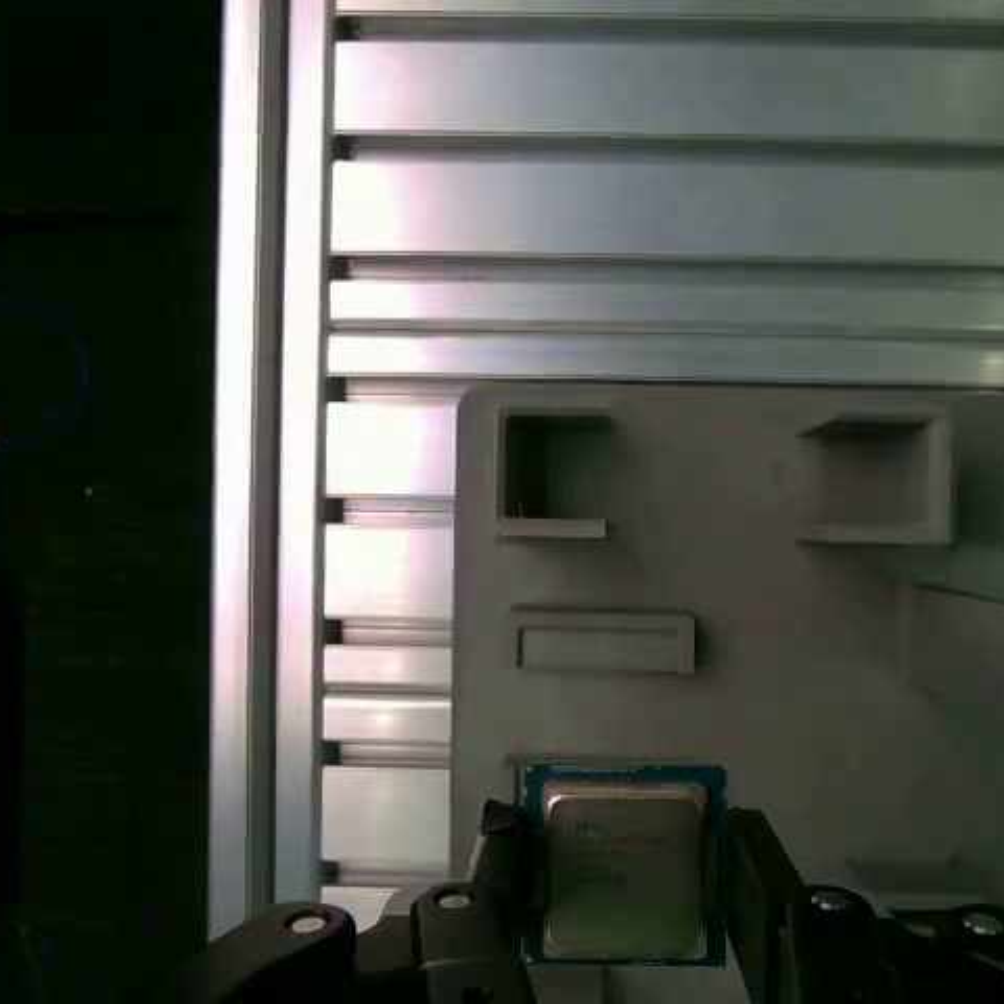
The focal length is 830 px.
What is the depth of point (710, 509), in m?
0.263
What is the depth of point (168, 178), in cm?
112.8
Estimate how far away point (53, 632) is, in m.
1.127
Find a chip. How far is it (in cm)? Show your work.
Location: (630, 831)
Edge pixels: (623, 768), (623, 961)
Apparent size = 961 − 768 = 193 px
True size ≈ 3.3 cm
Distance from the camera = focal length × true size ÷ apparent size = 830 × 3.3 ÷ 193 = 14.2 cm
